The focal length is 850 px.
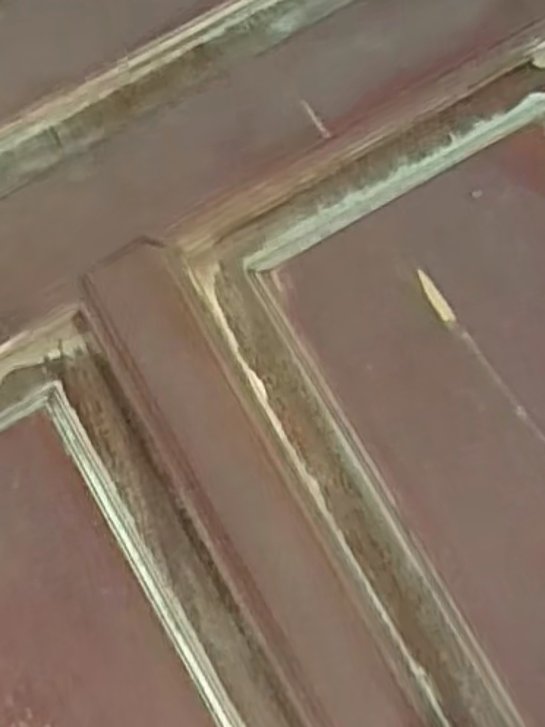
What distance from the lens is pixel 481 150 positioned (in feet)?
1.692

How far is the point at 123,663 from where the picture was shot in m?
0.483

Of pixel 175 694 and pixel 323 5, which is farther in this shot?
pixel 323 5

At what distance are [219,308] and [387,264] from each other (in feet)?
0.340

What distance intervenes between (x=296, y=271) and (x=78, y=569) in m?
0.212

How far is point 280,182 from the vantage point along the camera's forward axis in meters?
0.517

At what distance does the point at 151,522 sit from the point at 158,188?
7.76 inches

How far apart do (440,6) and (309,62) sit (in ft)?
0.294

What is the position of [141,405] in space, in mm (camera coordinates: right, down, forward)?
(-76, 24, 497)

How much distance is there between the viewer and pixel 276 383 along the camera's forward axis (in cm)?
50.4

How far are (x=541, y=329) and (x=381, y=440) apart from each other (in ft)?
0.373

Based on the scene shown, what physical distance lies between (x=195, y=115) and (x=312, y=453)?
0.219 m

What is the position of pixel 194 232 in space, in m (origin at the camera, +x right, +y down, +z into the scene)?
(-0.047, -0.080, 0.514)

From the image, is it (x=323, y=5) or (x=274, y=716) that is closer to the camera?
(x=274, y=716)

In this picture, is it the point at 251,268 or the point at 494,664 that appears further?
the point at 251,268

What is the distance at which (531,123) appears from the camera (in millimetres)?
517

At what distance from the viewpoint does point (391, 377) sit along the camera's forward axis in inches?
19.61

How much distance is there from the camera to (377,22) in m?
0.525

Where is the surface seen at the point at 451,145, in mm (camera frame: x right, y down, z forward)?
(112, -135, 522)

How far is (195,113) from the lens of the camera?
0.524 metres

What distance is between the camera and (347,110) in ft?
1.690
